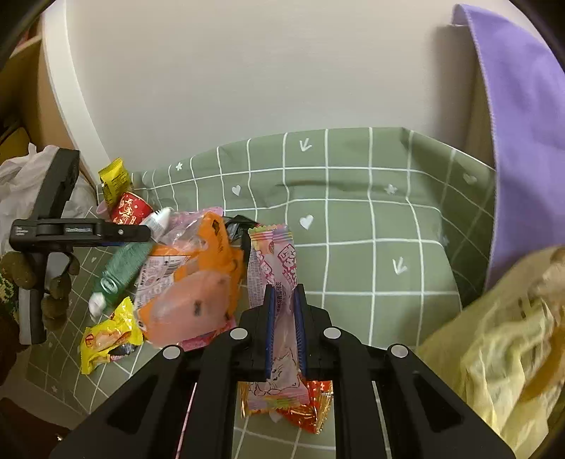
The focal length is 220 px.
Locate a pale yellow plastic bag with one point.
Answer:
(494,353)

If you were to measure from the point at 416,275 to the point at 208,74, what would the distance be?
0.317 m

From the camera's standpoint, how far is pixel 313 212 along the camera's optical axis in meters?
0.231

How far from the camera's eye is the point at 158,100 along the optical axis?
9.09 inches

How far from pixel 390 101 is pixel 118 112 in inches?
16.16

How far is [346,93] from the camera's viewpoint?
18.9 centimetres

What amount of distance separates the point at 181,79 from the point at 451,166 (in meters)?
0.326

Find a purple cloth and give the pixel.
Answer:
[523,124]

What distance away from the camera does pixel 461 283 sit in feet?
0.606

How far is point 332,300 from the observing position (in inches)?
7.83

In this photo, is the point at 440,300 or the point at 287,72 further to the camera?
the point at 287,72

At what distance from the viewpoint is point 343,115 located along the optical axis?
21.1cm

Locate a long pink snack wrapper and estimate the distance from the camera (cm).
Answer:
(275, 261), 14.1 cm

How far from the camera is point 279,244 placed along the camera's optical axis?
5.65 inches

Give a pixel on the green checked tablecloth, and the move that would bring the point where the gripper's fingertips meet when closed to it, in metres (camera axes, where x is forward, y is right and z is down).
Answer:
(353, 212), offset (0.086, 0.072, -0.063)

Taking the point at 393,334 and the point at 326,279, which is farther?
the point at 326,279

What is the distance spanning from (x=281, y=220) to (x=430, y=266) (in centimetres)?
16.9

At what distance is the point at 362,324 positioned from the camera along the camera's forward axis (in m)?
0.178

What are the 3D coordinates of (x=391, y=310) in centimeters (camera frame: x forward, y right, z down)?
(17.1, 9.8, 6.5)

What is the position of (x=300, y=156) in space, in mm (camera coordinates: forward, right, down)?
(221, 20, -88)

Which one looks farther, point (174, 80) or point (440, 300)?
point (174, 80)
